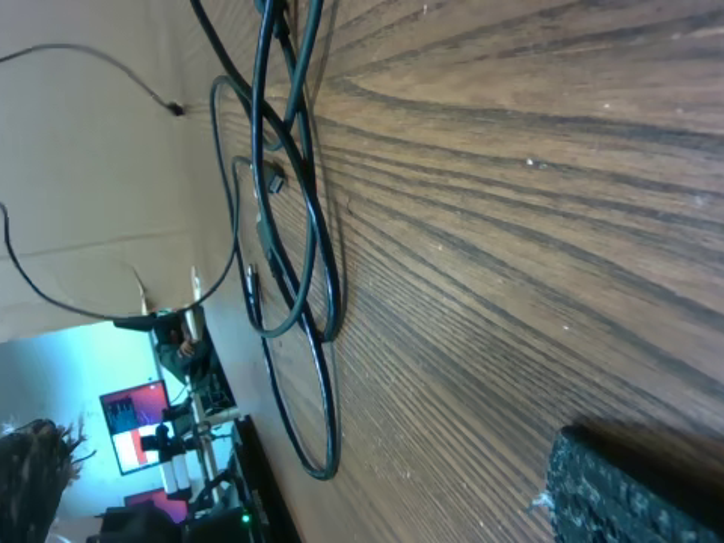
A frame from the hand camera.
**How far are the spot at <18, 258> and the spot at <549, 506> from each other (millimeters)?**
995 mm

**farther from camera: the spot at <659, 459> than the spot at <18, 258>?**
No

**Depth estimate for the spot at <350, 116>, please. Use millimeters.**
160 mm

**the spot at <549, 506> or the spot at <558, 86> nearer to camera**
The spot at <558, 86>

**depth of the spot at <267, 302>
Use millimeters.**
337 mm

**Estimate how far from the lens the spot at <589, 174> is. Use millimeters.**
83 mm

